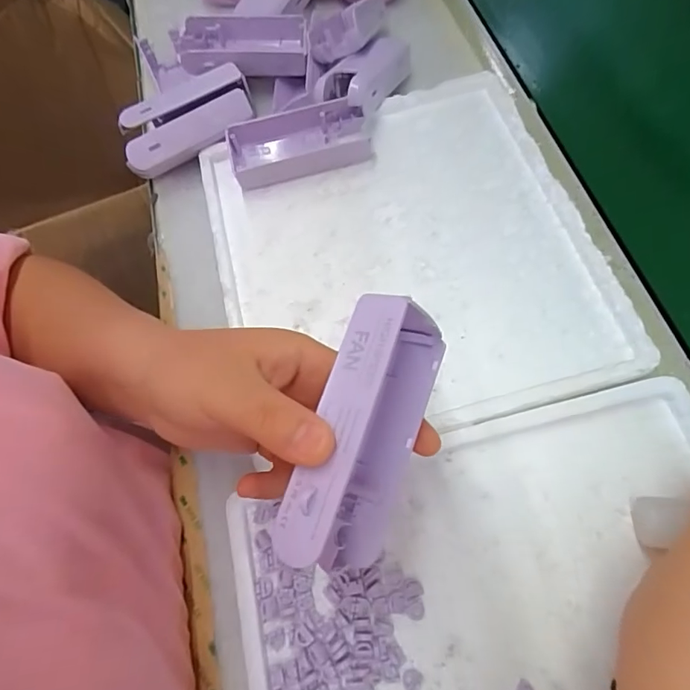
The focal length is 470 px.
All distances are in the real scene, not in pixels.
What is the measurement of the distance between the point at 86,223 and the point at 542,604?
0.571 metres

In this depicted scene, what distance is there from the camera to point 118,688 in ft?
0.571

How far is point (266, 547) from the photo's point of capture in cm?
26.4

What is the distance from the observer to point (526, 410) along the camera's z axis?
27.6 centimetres

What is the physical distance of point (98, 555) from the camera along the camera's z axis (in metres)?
0.197

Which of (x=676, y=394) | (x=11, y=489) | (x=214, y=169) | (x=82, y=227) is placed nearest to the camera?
(x=11, y=489)

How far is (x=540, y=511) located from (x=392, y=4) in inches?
19.12

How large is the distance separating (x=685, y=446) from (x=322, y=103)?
1.101 ft

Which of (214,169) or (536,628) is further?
(214,169)

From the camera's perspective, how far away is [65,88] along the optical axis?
0.780m

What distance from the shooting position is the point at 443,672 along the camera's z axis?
236 millimetres

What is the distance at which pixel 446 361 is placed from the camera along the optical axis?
0.301m

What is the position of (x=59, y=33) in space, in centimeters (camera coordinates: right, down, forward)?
(-45.2, -49.3, 74.6)

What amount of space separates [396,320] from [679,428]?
200 millimetres

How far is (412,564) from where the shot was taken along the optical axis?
25.8 cm

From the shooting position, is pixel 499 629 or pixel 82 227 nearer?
pixel 499 629

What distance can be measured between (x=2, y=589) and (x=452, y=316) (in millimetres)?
263

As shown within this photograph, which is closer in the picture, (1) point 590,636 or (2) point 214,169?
(1) point 590,636

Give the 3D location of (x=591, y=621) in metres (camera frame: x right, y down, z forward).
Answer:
(0.124, 0.139, 0.238)

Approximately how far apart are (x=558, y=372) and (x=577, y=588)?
4.60 inches

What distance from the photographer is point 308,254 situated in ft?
1.141

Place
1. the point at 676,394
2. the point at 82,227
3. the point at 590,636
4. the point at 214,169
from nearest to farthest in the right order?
1. the point at 590,636
2. the point at 676,394
3. the point at 214,169
4. the point at 82,227

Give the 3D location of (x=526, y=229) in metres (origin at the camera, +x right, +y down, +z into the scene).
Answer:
(0.129, -0.082, 0.334)
